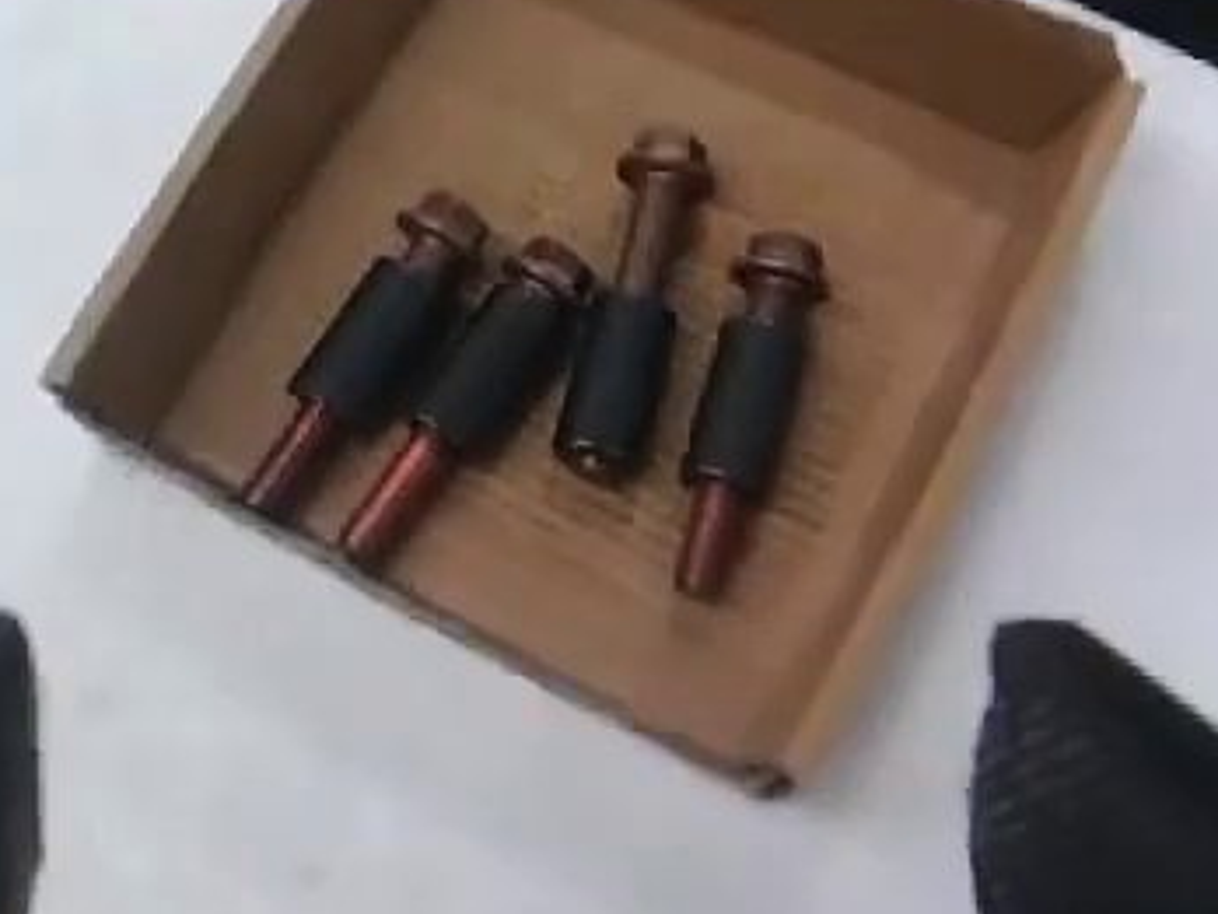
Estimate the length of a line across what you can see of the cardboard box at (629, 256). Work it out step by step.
True span ~ 15.8 cm
Edge pixels: (250, 56), (984, 443)
Apparent span = sqrt((984 - 250)**2 + (443 - 56)**2) = 830 px
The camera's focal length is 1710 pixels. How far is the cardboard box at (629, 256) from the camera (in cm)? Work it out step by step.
Distance from the camera = focal length * true span / apparent span = 1710 * 15.8 / 830 = 32.6 cm
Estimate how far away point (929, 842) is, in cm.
31.9
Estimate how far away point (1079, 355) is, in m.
0.353
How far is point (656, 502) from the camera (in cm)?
34.3
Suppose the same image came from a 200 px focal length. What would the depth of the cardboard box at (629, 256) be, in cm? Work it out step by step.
Distance from the camera = focal length * true span / apparent span = 200 * 15.8 / 830 = 3.8 cm
